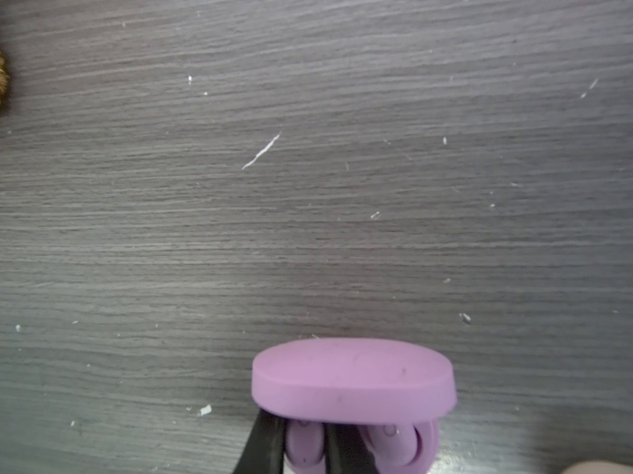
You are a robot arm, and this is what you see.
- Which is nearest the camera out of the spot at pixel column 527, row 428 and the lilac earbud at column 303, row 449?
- the lilac earbud at column 303, row 449
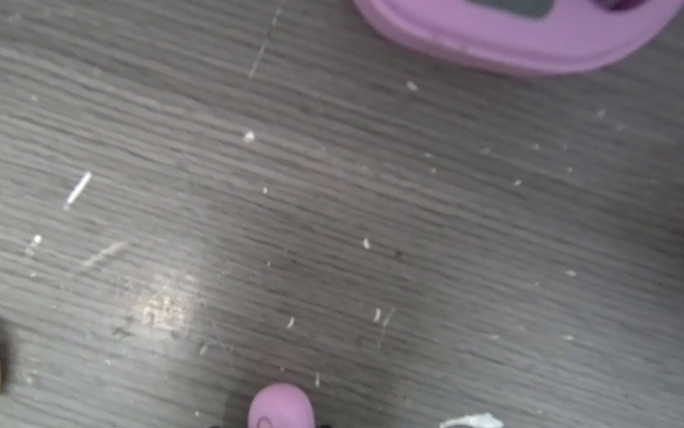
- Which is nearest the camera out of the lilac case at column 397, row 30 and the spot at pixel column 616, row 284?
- the lilac case at column 397, row 30
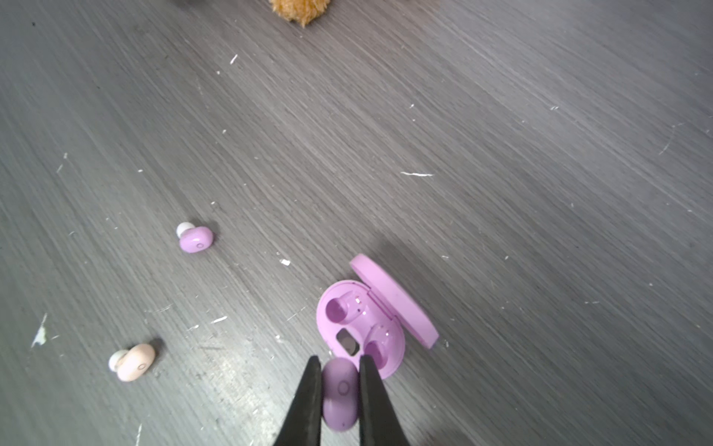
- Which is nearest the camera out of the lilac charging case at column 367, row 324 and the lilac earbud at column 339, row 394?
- the lilac earbud
